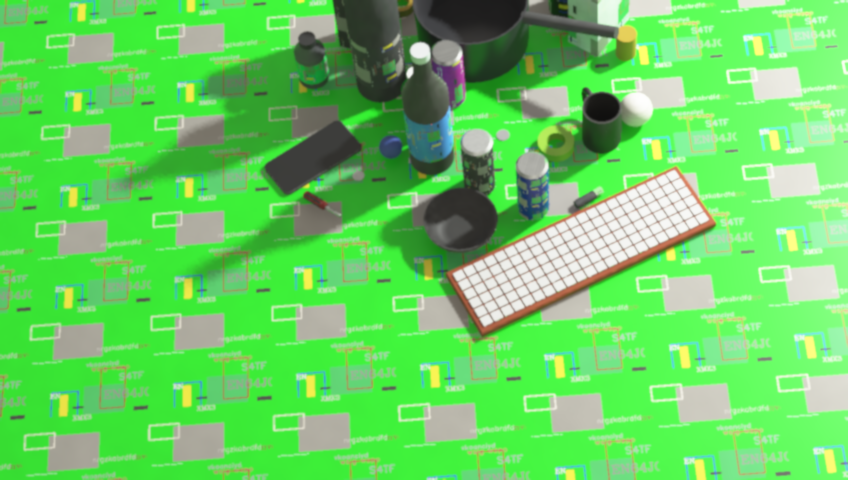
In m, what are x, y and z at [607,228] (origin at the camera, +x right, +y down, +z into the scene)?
(0.301, -0.019, 3.321)

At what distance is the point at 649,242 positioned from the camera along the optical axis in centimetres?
330.1

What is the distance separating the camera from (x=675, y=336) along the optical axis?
3.227m

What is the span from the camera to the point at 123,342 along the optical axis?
3290mm

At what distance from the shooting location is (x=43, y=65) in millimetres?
3596

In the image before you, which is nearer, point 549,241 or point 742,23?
point 549,241

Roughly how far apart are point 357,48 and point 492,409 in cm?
66.0

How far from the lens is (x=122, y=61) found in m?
3.589

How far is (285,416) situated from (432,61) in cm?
65.1

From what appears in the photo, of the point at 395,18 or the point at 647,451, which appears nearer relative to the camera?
the point at 647,451

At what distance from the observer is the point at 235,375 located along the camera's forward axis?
10.643 feet

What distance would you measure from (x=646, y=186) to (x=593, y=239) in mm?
137

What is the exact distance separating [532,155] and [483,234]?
167 millimetres

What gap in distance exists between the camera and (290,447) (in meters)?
3.171

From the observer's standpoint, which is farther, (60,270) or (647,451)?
(60,270)

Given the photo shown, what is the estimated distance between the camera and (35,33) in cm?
363.5

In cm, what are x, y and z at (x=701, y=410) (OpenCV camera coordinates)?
(43.3, 26.6, 315.6)
